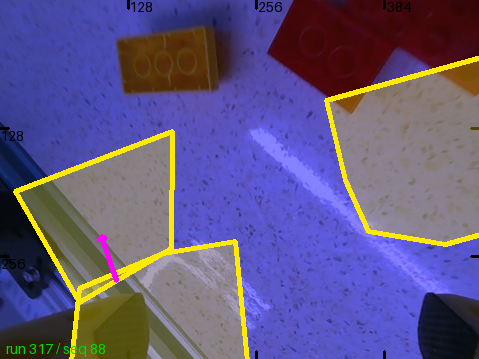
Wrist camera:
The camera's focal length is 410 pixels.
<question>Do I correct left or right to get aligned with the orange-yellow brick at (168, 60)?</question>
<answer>Left</answer>
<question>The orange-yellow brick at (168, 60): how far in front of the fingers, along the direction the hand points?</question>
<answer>Around 5.9 inches</answer>
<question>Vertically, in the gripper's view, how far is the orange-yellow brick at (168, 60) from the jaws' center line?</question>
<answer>Up by 1.0 inches</answer>
